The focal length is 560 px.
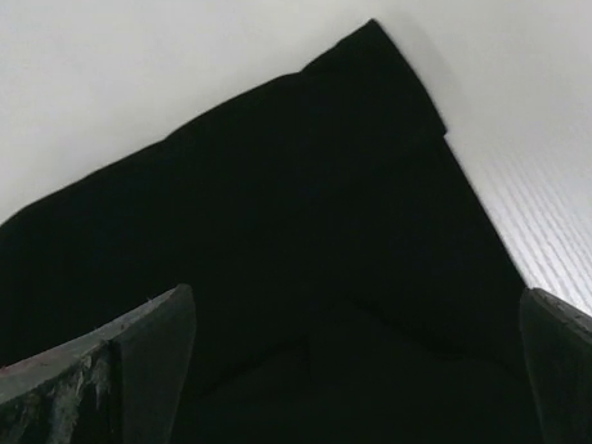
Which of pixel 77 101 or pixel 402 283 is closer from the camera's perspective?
pixel 402 283

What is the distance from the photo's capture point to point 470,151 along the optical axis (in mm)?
252

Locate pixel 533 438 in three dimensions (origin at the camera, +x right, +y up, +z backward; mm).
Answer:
(104, -95, -232)

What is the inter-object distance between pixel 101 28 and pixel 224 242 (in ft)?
0.43

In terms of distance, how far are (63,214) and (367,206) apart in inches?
5.99

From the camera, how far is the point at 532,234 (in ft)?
0.79

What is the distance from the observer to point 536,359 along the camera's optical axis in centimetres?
12.7

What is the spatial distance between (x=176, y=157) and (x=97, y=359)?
191mm

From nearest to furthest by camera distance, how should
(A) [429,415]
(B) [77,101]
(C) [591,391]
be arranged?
(C) [591,391] < (A) [429,415] < (B) [77,101]

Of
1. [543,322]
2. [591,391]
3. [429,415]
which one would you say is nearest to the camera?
[591,391]

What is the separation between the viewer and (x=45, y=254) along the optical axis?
0.965ft

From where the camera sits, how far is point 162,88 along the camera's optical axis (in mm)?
290

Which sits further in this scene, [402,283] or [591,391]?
[402,283]

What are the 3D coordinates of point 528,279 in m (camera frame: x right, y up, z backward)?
(0.105, -0.026, -0.241)

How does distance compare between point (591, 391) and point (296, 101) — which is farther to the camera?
point (296, 101)

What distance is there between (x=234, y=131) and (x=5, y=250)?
0.424 ft

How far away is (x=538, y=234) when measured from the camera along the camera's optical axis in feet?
0.79

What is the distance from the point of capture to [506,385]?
0.778 feet

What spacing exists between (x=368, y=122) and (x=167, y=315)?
0.526 ft

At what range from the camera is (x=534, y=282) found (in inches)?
9.45

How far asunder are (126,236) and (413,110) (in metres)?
0.15

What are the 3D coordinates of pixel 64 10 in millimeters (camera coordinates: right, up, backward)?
(-119, 110, -307)

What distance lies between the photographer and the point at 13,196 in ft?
1.00
